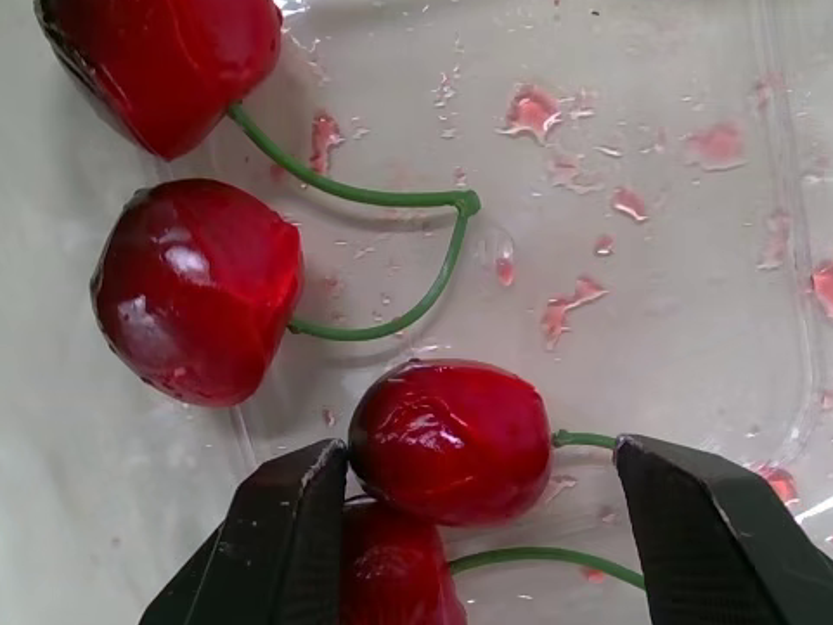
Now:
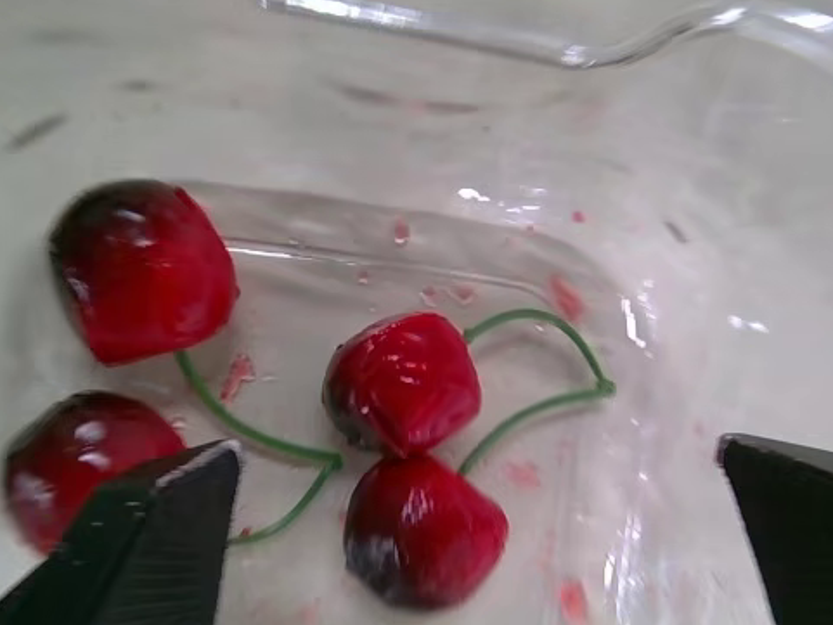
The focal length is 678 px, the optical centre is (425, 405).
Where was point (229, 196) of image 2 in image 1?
out of view
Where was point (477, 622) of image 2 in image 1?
[712, 355]
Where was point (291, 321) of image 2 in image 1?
[363, 52]
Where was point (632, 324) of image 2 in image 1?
out of view
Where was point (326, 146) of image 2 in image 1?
out of view
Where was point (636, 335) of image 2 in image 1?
out of view
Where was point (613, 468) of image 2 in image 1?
out of view
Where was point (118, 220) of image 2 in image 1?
out of view
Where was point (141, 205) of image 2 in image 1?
out of view
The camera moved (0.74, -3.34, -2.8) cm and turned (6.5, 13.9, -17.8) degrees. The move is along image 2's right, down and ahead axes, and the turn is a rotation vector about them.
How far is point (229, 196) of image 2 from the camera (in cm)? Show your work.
In image 1: out of view, so can't triangulate
Depth by eye ≈ 13.8 cm
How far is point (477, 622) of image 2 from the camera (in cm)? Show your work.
In image 1: (712, 355)
Lens distortion: small
Without the rotation = (712, 355) rotated by (-6.5, -13.9, 17.8) degrees = (526, 492)
Parallax in y = 492 − 622 = -130 px
Pixels from centre = 492 − 405 = 87 px
Depth = (focal length × move down − pixels from centre × move ahead) / parallax = (678 × (-3.34) − 87 × (-2.8)) / (-130) = (-2264.52 − (-243.6)) / (-130) = -2020.92 / (-130) = 15.5 cm
